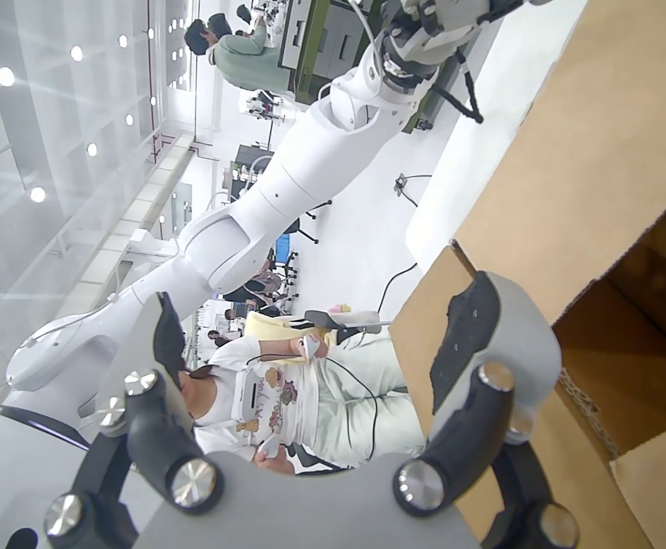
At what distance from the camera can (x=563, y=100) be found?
0.167m

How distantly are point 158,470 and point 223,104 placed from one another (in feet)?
21.755

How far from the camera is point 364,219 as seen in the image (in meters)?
2.339

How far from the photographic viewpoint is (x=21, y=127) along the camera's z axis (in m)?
3.380

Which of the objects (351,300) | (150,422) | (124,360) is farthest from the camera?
(351,300)

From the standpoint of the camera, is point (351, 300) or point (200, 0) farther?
point (200, 0)

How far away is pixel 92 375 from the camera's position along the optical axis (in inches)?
14.90

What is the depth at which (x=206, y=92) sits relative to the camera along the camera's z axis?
5.329m

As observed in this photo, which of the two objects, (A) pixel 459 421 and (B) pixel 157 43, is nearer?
(A) pixel 459 421

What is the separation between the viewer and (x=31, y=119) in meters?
3.487

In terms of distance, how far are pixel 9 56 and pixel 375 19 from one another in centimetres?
463.0

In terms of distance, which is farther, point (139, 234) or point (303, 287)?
point (139, 234)

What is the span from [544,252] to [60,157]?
19.467 ft

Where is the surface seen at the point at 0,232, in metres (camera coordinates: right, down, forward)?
(-4.335, -0.553, 3.432)

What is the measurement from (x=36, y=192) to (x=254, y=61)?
3.982 metres

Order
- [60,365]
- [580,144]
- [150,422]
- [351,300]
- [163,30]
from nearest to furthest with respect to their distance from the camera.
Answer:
[150,422], [580,144], [60,365], [351,300], [163,30]

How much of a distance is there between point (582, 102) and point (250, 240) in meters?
0.382

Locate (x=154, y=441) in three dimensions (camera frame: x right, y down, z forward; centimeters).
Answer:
(-3.9, 3.6, 6.1)

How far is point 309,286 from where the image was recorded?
3.578 meters

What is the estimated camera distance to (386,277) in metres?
1.912

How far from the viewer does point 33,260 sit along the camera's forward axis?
3943mm

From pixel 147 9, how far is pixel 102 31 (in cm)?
114.5

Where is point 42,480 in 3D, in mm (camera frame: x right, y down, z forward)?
(-276, 197, 246)
